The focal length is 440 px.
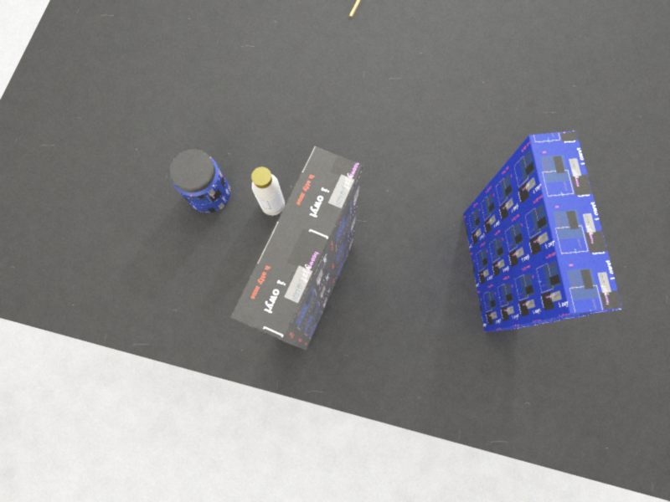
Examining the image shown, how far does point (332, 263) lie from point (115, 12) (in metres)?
0.741

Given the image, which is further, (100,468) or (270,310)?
(100,468)

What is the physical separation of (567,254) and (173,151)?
0.671 m

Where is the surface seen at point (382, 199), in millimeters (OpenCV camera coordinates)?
(85, -92, 790)

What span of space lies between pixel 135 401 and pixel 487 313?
1283 millimetres

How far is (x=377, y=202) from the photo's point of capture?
78.9cm

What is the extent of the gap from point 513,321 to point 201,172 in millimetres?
511

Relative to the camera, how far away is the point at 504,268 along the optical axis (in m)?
0.622

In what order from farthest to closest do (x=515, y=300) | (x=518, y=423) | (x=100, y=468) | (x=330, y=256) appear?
(x=100, y=468) → (x=518, y=423) → (x=515, y=300) → (x=330, y=256)

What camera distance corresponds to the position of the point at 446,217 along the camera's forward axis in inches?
30.75

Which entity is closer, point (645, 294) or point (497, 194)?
point (497, 194)

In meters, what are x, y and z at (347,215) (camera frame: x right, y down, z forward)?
(0.014, -0.041, 0.511)

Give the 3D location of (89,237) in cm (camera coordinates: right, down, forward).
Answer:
(-43.2, -2.4, 77.7)

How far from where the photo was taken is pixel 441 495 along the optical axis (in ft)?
4.667

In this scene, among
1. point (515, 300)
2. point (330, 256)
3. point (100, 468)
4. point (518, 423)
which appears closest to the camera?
point (330, 256)

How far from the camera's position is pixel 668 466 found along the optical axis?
26.77 inches

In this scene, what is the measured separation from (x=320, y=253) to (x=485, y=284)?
371 millimetres

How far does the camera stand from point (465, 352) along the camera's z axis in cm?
72.4

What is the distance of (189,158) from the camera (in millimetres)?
696

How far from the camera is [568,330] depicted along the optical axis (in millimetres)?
732

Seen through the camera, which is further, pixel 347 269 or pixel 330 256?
pixel 347 269

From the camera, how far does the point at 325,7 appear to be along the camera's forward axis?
893 mm

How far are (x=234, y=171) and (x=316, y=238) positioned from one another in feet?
1.372
